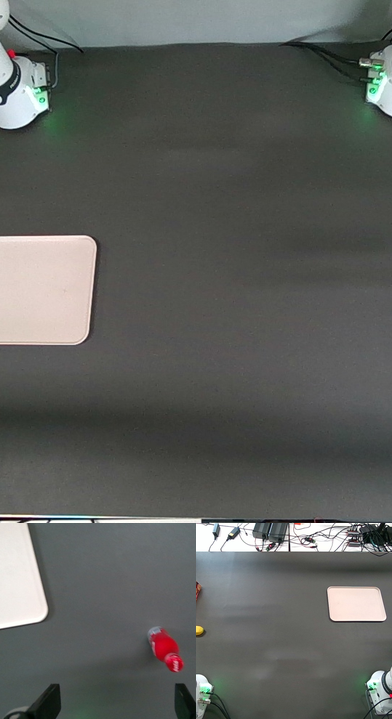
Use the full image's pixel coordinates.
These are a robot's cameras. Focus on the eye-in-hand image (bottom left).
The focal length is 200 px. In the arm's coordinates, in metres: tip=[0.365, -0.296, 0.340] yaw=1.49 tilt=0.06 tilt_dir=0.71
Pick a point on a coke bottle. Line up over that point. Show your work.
Coke bottle: at (165, 648)
Going straight down, the gripper lands at: (118, 618)
Gap right in the picture: about 0.090 m
Gap up in the picture: about -0.040 m
Picture right, in the arm's axes = (cos(yaw), sin(yaw)) = (cos(1.49), sin(1.49)) = (0.081, 0.997)
Picture up, in the arm's axes = (-sin(yaw), cos(yaw)) = (-0.997, 0.081)
Move = gap right * picture right + gap up * picture up = 0.090 * (0.081, 0.997) + (-0.040) * (-0.997, 0.081) = (0.047, 0.086) m
Target = tip + move = (0.365, -0.296) + (0.047, 0.086) = (0.412, -0.210) m
Distance to move = sqrt(0.047^2 + 0.086^2) = 0.098 m
Already lined up (within 0.02 m)? 0.098 >= 0.02, so no
